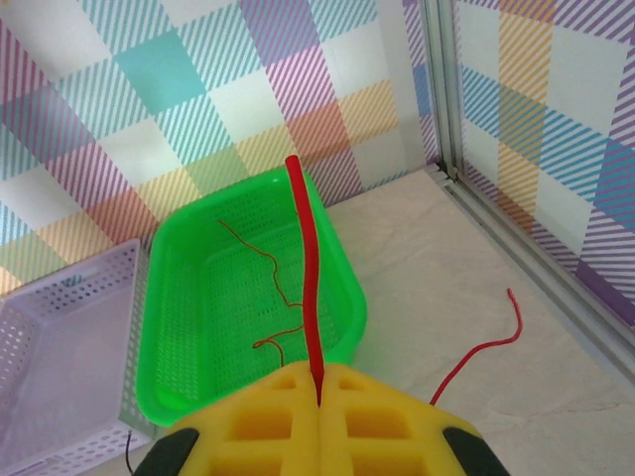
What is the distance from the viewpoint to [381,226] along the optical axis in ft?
2.027

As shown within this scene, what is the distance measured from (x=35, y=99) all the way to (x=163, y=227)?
0.237 metres

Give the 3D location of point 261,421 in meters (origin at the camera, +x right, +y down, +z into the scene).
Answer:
(-0.010, 0.034, 0.073)

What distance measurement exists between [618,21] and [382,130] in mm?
365

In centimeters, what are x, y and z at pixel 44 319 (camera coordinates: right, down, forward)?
(-48.2, 14.4, 69.3)

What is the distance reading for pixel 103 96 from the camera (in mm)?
523

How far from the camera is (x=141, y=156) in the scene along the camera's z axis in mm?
585

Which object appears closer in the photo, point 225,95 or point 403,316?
point 403,316

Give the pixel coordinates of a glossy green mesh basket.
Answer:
(189, 297)

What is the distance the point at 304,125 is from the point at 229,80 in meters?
0.132

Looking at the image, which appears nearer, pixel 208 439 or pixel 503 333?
pixel 208 439

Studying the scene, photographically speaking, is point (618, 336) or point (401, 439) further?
point (618, 336)

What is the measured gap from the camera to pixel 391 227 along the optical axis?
0.609m

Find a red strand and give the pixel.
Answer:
(474, 349)

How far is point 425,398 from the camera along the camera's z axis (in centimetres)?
41.2

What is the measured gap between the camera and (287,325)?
52.9 cm

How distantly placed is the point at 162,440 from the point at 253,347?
0.474 meters

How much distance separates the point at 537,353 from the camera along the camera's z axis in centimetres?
40.8

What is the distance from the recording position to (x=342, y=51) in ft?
1.849
